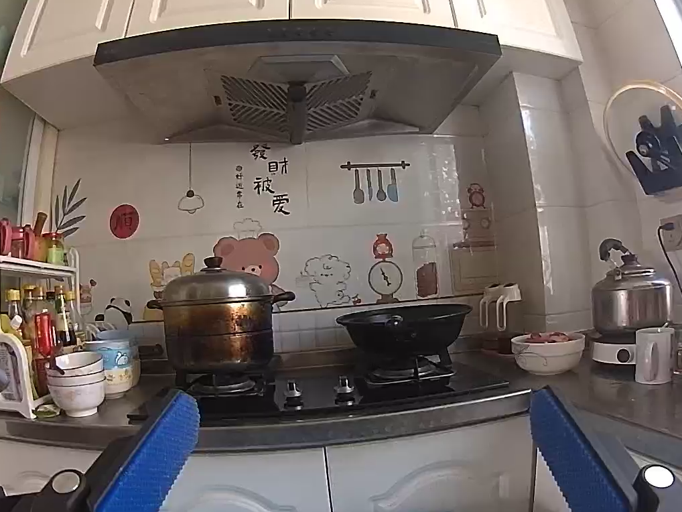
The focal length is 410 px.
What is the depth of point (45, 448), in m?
0.566
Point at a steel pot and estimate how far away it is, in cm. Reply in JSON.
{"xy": [218, 311], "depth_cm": 79.6}
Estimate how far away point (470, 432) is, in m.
0.711
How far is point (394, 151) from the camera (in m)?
1.265
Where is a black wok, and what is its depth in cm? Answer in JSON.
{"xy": [415, 330], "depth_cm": 85.4}
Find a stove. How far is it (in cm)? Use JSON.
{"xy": [363, 387], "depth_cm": 82.4}
